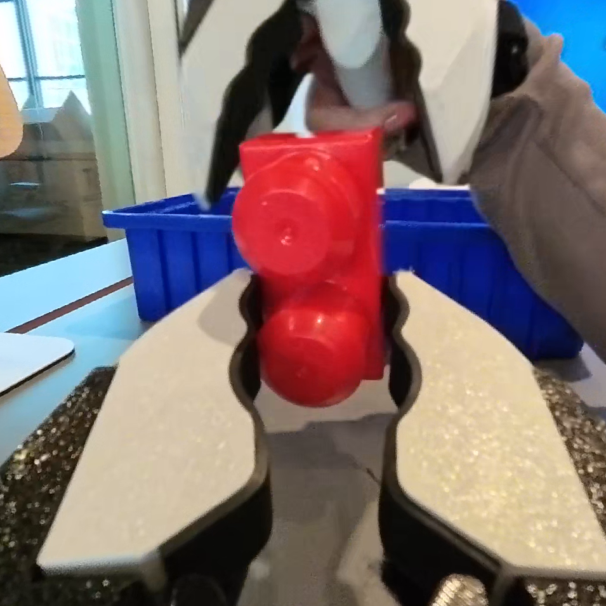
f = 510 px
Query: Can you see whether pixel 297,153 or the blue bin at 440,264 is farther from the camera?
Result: the blue bin at 440,264
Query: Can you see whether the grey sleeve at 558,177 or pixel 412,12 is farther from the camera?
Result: the grey sleeve at 558,177
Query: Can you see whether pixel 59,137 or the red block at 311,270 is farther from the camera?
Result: pixel 59,137
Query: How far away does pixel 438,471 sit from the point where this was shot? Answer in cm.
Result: roughly 7.3 centimetres
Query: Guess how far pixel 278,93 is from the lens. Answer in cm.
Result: roughly 19.6 centimetres
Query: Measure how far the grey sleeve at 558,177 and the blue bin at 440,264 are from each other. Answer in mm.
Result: roughly 141 millimetres
